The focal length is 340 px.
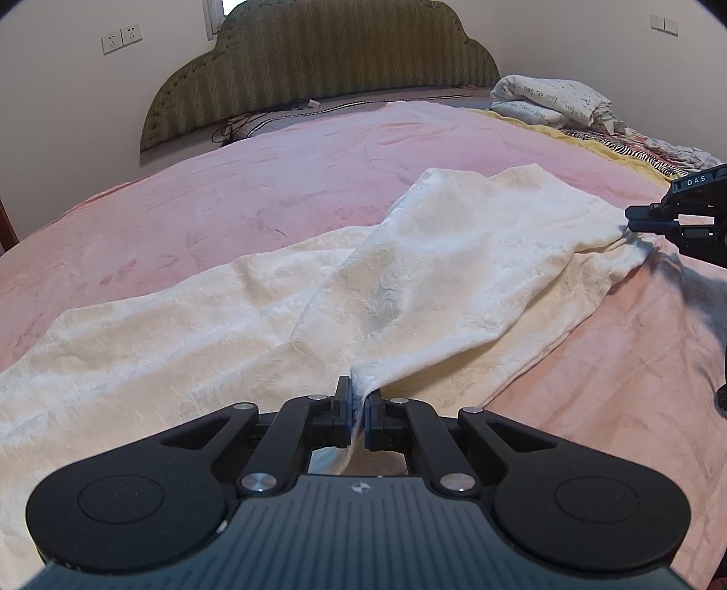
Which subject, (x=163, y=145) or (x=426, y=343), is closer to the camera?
(x=426, y=343)

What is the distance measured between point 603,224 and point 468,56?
1927mm

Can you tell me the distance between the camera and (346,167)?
42.6 cm

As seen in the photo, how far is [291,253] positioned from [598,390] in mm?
241

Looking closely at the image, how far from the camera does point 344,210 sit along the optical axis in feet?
1.07

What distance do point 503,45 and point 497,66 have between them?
6.60 inches

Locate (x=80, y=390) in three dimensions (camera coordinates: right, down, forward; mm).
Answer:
(-197, 59, 167)

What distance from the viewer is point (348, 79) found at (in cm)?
131.8

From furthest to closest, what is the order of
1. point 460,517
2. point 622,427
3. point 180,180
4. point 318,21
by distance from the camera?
1. point 318,21
2. point 180,180
3. point 622,427
4. point 460,517

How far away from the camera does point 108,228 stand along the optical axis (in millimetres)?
378

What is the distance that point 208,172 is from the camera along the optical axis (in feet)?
1.60

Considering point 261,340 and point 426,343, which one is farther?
point 261,340

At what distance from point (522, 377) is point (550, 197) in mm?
221

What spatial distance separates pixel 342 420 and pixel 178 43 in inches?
60.12

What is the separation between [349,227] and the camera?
0.955 feet

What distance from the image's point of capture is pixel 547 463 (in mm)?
62

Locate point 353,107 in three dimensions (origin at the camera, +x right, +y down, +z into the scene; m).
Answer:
(-0.036, -0.735, 1.099)

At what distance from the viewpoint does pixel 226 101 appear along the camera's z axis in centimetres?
110.7

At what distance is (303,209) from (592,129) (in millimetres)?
966

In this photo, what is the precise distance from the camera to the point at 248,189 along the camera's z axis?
1.311 ft

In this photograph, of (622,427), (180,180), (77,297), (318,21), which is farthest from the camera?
(318,21)

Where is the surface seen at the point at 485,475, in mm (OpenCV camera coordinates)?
(30, 42, 72)

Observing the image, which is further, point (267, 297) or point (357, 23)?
point (357, 23)
